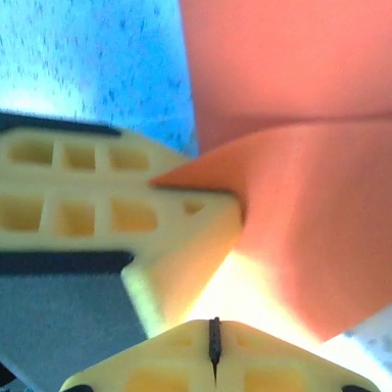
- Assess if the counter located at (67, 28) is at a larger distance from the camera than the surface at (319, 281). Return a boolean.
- True
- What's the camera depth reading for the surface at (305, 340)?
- About 102 mm
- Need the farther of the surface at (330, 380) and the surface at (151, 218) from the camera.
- The surface at (151, 218)
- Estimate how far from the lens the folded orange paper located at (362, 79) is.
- About 76 mm
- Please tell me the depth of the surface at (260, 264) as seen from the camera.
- About 109 mm
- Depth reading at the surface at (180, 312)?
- About 95 mm
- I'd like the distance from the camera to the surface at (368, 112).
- About 76 mm
